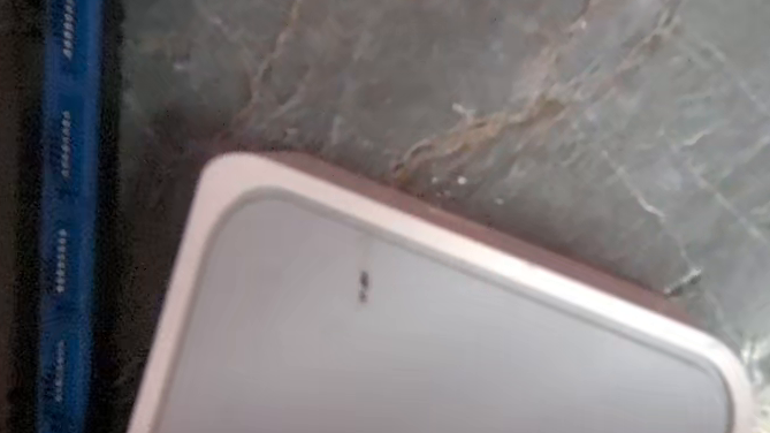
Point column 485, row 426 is 2.2 centimetres above the floor.
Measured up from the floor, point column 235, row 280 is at 2.2 centimetres.
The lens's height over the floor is 11.0 centimetres.
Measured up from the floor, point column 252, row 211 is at 2.2 centimetres.
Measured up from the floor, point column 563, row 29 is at 0.0 centimetres.
